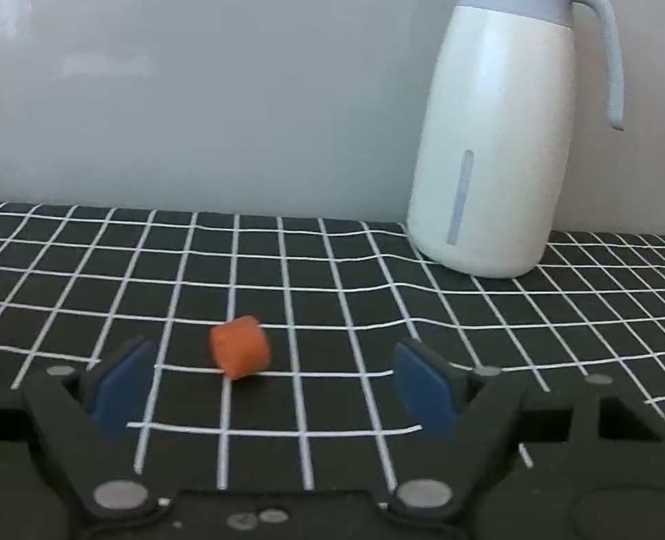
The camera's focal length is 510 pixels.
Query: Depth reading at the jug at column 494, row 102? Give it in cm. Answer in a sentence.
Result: From the viewpoint of this photo, the jug at column 494, row 102 is 35.5 cm away.
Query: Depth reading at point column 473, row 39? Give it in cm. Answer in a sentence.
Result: From the viewpoint of this photo, point column 473, row 39 is 35.2 cm away.
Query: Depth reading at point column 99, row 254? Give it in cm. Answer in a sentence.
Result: From the viewpoint of this photo, point column 99, row 254 is 37.0 cm away.
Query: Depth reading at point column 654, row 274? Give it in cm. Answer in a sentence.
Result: From the viewpoint of this photo, point column 654, row 274 is 45.9 cm away.
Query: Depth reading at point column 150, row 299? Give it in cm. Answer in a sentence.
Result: From the viewpoint of this photo, point column 150, row 299 is 33.0 cm away.
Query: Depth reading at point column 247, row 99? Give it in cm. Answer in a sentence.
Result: From the viewpoint of this photo, point column 247, row 99 is 44.9 cm away.
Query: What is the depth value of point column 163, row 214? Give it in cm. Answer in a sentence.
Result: The range from the camera to point column 163, row 214 is 44.8 cm.
